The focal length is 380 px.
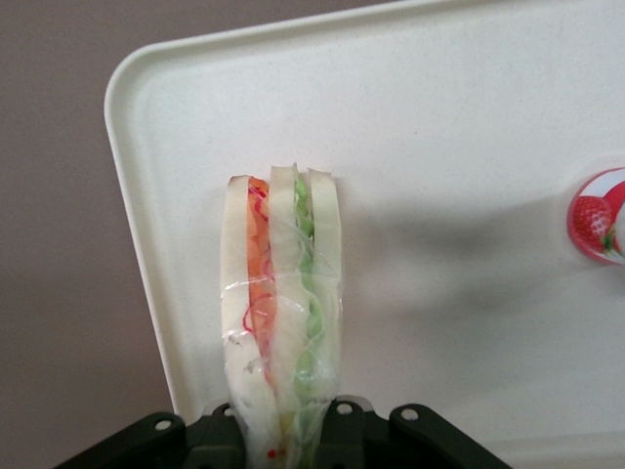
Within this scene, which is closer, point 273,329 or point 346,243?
point 273,329

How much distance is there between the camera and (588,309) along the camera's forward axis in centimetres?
20.9

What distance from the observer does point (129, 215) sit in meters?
0.201

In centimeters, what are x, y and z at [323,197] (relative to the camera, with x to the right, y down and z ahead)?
(0.4, -1.9, 16.8)

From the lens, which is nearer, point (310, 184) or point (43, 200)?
point (310, 184)

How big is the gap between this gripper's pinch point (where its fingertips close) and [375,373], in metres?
0.080

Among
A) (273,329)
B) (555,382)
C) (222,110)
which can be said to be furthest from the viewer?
(555,382)

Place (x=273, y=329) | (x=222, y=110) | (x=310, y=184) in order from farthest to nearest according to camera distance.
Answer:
(x=222, y=110)
(x=310, y=184)
(x=273, y=329)

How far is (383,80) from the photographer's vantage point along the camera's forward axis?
19.1 cm

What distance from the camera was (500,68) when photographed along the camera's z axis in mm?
188

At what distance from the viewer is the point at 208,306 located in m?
0.219

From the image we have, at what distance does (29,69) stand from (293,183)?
0.160m

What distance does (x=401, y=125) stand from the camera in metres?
0.195

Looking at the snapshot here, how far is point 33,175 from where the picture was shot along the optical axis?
213 mm

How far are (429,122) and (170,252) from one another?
0.157m

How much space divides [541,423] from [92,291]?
27.9 cm

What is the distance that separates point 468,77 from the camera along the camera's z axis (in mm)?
189

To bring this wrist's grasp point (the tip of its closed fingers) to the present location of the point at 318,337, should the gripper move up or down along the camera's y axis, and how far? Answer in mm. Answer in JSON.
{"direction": "up", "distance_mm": 21}

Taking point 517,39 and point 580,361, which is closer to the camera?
point 517,39

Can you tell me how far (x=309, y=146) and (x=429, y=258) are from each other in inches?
3.50

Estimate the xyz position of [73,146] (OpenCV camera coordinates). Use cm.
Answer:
(-13.4, -5.2, 20.9)

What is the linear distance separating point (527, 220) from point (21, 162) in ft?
0.921

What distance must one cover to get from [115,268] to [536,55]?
0.830ft

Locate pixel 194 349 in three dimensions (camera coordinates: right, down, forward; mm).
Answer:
(-72, 65, 224)

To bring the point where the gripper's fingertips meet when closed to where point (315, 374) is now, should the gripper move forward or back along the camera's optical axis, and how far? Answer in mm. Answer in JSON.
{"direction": "back", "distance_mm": 46}

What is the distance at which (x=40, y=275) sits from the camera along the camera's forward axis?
0.734 feet

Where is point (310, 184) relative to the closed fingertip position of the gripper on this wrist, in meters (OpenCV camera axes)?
(0.010, -0.078, 0.012)
